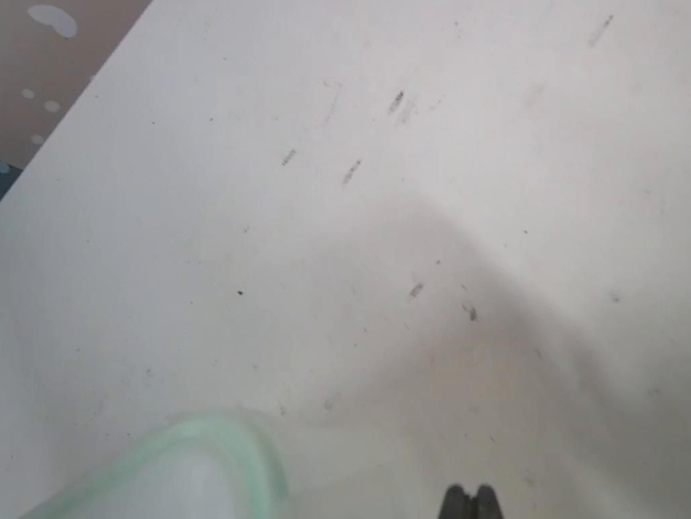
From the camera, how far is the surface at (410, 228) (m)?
roughly 0.175 m
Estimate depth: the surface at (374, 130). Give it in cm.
roughly 19.9 cm
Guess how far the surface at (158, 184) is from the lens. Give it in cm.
roughly 27.4 cm
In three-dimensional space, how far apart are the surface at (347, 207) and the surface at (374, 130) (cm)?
roughly 3.4 cm
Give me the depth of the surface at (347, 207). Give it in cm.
roughly 19.6 cm
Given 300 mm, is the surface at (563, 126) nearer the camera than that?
yes
